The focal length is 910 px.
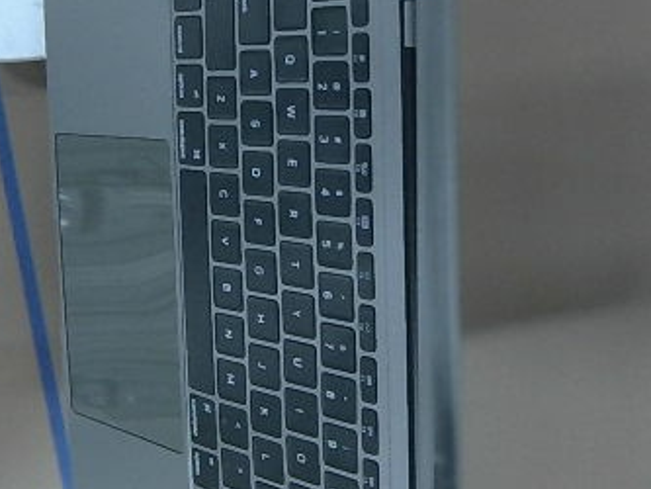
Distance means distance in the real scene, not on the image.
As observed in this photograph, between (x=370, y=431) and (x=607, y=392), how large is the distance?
0.688 feet

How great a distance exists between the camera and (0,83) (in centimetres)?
54.1

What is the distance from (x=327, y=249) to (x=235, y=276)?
2.14 inches

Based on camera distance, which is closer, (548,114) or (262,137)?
(262,137)

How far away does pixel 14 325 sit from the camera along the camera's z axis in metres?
0.580

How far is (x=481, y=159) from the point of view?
1.602 feet

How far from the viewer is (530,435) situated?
519mm

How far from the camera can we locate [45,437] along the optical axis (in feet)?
1.947

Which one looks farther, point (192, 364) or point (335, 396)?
point (192, 364)

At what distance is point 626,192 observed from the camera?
18.59 inches

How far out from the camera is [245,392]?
0.386 m

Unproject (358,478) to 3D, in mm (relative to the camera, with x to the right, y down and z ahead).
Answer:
(13, 87, 348)

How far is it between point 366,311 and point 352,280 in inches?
0.49

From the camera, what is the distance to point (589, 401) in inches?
19.81

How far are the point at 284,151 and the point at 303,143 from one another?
0.011m

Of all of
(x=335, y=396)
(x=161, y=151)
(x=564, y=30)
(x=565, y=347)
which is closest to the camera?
(x=335, y=396)

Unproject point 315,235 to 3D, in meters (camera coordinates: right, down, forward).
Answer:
(-0.004, -0.003, 0.342)

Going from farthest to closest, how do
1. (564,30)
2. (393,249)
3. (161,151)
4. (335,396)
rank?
(564,30)
(161,151)
(335,396)
(393,249)

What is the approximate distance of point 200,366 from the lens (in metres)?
0.404

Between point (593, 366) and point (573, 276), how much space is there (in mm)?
51

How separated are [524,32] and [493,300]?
14.9cm

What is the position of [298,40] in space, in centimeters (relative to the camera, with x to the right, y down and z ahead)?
(-1.0, -7.5, 32.9)
